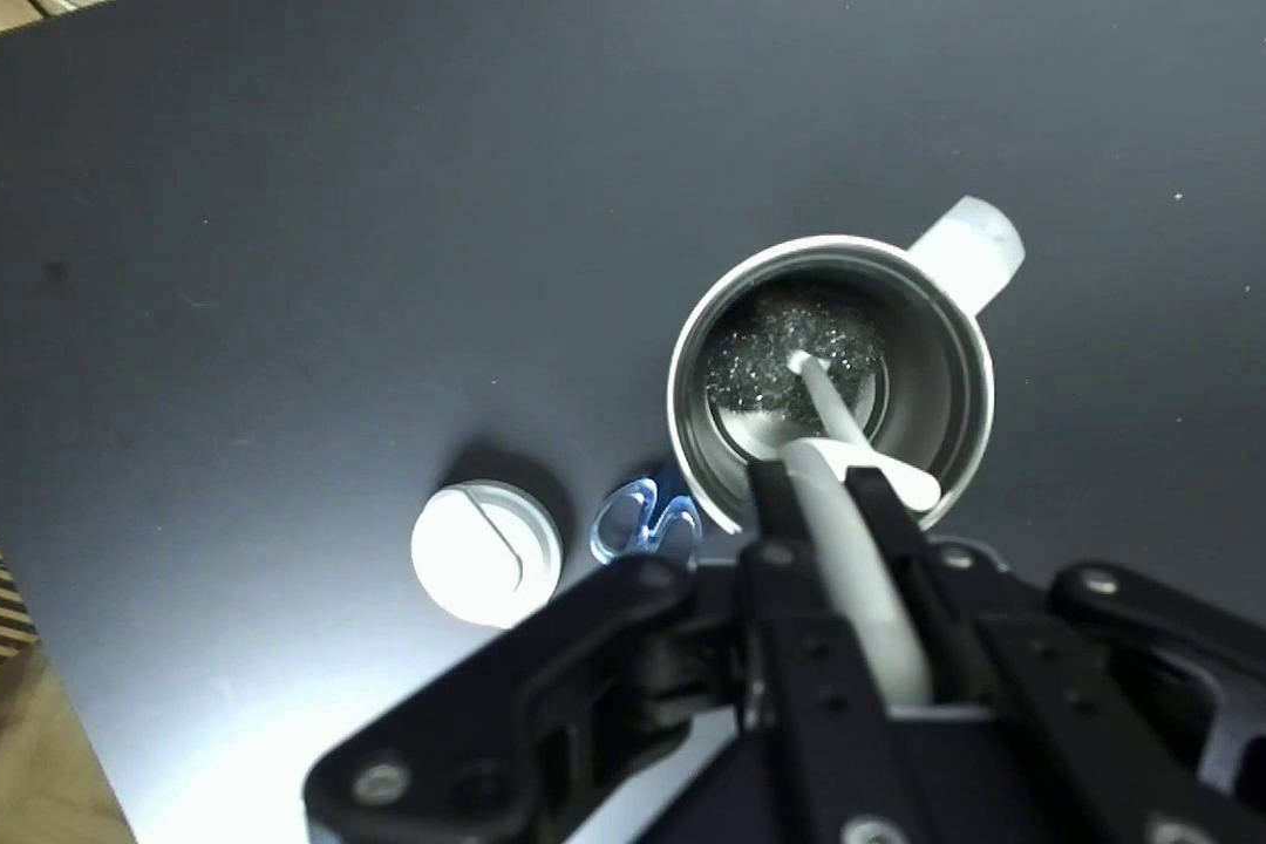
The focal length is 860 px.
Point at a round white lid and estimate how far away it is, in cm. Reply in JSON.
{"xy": [485, 540], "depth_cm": 48.8}
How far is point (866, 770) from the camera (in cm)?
7.6
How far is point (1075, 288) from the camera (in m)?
0.437
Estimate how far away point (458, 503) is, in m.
0.483
